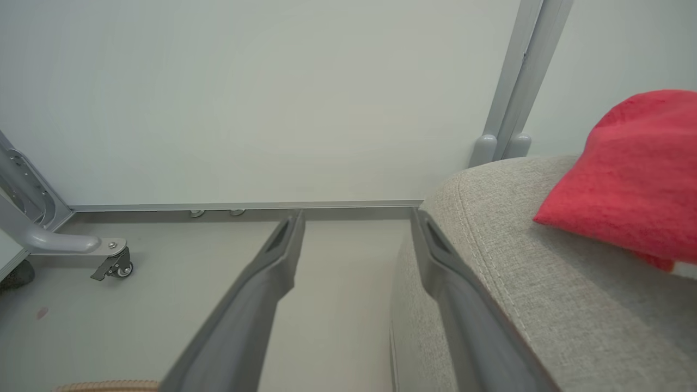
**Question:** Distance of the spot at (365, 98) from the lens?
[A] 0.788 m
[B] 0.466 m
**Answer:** B

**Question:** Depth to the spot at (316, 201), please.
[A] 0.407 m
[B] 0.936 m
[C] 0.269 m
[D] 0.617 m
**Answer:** D

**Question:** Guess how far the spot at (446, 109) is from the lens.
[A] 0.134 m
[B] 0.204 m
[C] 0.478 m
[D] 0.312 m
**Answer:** C

